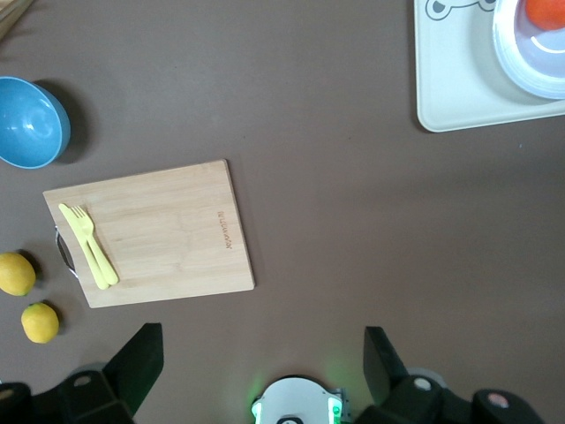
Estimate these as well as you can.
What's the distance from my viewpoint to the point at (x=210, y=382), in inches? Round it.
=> about 28 in
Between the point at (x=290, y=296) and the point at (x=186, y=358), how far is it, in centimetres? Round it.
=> about 26 cm
